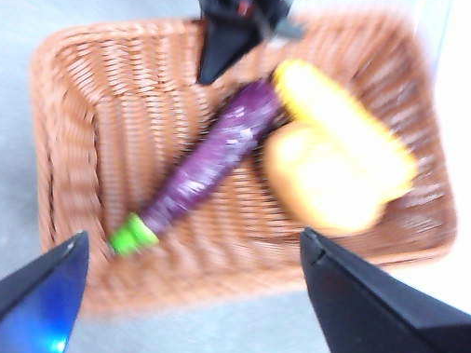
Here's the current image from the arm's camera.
Q: Please say distance from gripper finger tip until the bumpy yellow corn cob at 328,97.
Options: 370 millimetres | 262 millimetres
A: 262 millimetres
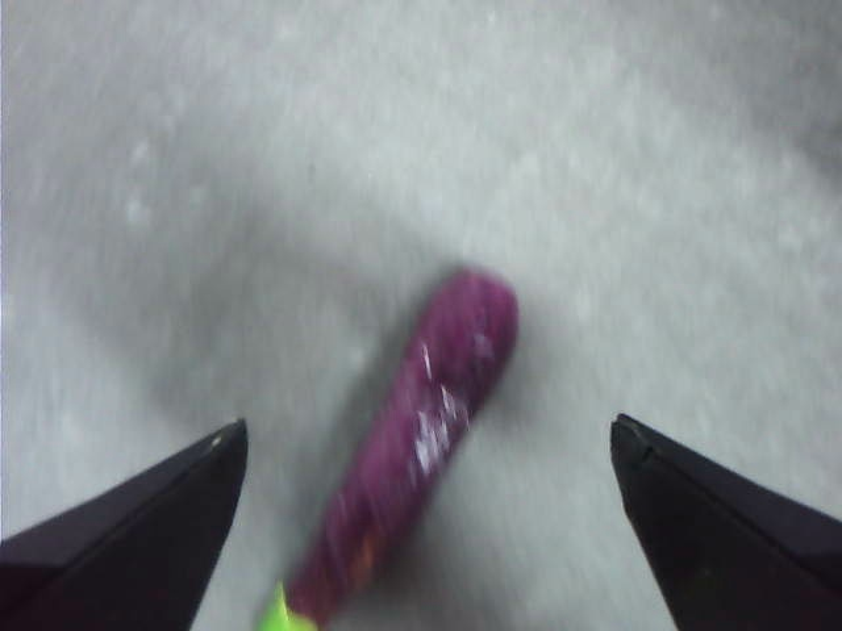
Q: Please say distance from gripper finger tip until the purple eggplant at 461,347.
Options: 98 millimetres | 66 millimetres
A: 98 millimetres
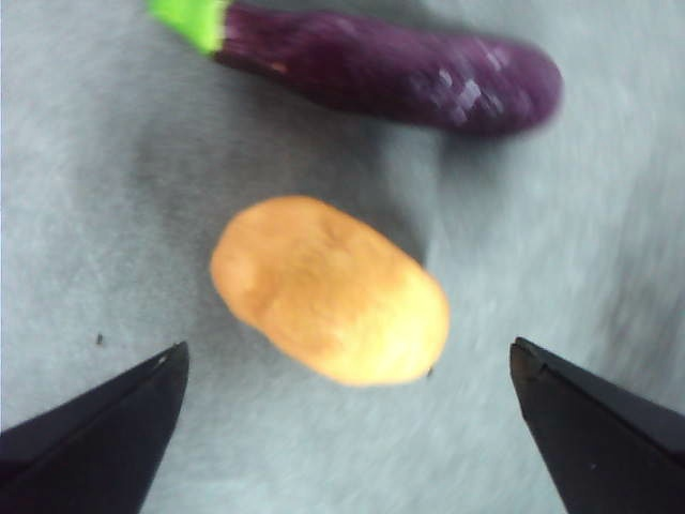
Q: Please say distance from gripper finger tip until the eggplant at 476,85.
Options: 34 millimetres | 244 millimetres | 127 millimetres | 66 millimetres
A: 127 millimetres
